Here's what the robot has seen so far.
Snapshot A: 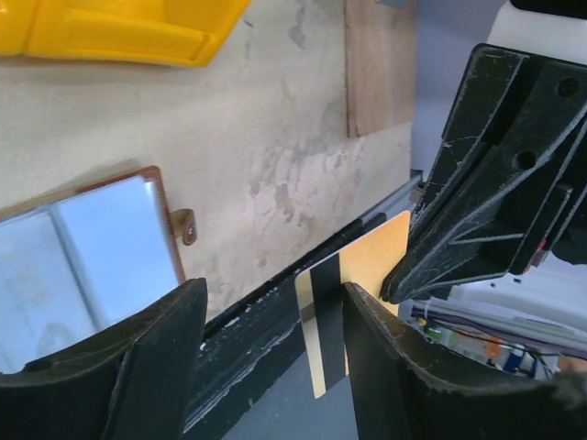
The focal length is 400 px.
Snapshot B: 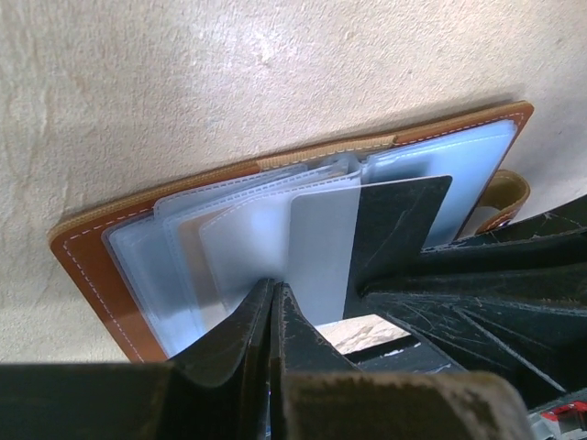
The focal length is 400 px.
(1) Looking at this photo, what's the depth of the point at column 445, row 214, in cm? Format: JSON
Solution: {"value_cm": 15.8}
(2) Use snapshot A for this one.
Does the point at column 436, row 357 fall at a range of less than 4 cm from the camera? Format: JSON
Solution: {"value": false}
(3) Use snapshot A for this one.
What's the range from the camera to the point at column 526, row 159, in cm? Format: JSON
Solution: {"value_cm": 16.5}
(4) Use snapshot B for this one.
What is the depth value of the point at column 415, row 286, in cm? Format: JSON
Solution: {"value_cm": 15.3}
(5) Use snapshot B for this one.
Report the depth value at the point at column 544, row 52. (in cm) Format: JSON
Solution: {"value_cm": 13.4}
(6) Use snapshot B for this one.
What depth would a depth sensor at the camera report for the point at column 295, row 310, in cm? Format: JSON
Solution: {"value_cm": 11.1}
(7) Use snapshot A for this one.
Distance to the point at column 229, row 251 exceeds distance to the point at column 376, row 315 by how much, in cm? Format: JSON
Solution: {"value_cm": 26.9}
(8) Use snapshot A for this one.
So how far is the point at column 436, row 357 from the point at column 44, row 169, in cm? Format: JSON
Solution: {"value_cm": 24.1}
